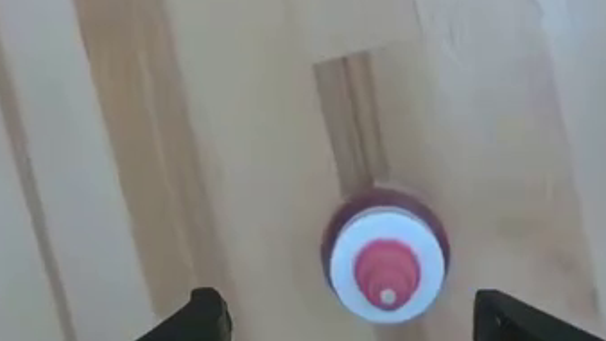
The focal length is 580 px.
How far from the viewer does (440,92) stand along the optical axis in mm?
225

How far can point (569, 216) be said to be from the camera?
0.724ft

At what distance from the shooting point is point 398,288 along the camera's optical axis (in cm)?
13.4

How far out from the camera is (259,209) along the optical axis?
0.24m

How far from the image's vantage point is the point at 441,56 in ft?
0.74

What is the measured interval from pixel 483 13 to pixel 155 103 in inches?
5.23

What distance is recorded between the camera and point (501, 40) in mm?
222

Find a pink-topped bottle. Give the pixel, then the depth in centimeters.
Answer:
(389, 266), 13.6 centimeters

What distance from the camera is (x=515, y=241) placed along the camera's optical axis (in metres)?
0.22

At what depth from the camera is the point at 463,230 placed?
0.741 feet

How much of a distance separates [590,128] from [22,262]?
0.24 metres

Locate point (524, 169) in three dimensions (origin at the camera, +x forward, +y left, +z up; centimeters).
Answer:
(22.2, -8.4, 0.0)

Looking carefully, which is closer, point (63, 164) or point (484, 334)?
point (484, 334)

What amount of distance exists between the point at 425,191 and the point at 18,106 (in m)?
0.17

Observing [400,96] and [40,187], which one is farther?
[40,187]

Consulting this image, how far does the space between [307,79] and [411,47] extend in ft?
0.14

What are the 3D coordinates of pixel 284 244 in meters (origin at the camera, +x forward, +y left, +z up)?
(0.235, 0.008, -0.030)

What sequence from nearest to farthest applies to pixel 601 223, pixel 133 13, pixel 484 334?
pixel 484 334 < pixel 601 223 < pixel 133 13
